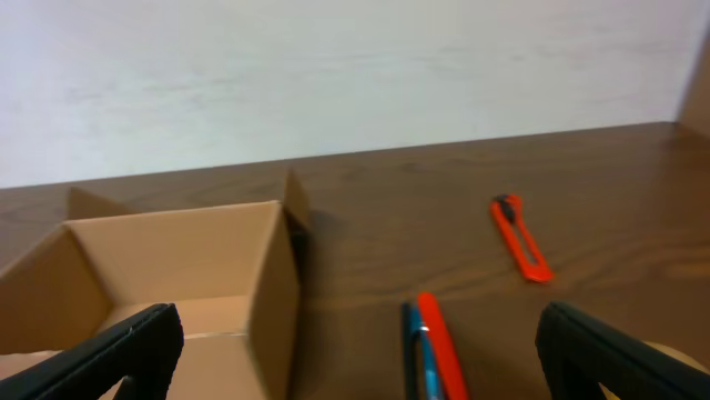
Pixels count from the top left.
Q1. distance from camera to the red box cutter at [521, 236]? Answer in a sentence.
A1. The distance between the lens and the red box cutter at [521, 236] is 14.8 inches.

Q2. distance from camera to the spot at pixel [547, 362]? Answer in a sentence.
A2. The distance between the lens and the spot at pixel [547, 362] is 3.6 inches.

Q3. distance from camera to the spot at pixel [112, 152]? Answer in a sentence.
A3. The distance between the lens and the spot at pixel [112, 152] is 23.7 inches.

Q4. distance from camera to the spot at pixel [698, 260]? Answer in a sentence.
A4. The distance between the lens and the spot at pixel [698, 260] is 13.0 inches.

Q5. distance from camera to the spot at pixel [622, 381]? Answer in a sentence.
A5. The distance between the lens and the spot at pixel [622, 381] is 2.7 inches.

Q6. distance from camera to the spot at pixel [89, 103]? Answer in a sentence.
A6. The distance between the lens and the spot at pixel [89, 103] is 22.0 inches.

